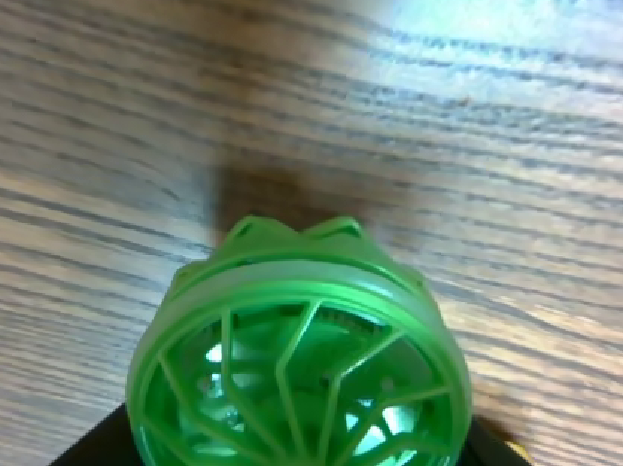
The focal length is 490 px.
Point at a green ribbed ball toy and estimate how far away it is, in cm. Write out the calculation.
Position in the image: (301, 371)
Opposite edges: (133, 360), (464, 360)
Apparent size = 464 - 133 = 331 px
True size ~ 4.9 cm
Depth = focal length * true size / apparent size = 490 * 4.9 / 331 = 7.3 cm
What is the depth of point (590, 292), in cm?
11.9
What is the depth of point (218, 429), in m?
0.071
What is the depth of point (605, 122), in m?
0.099
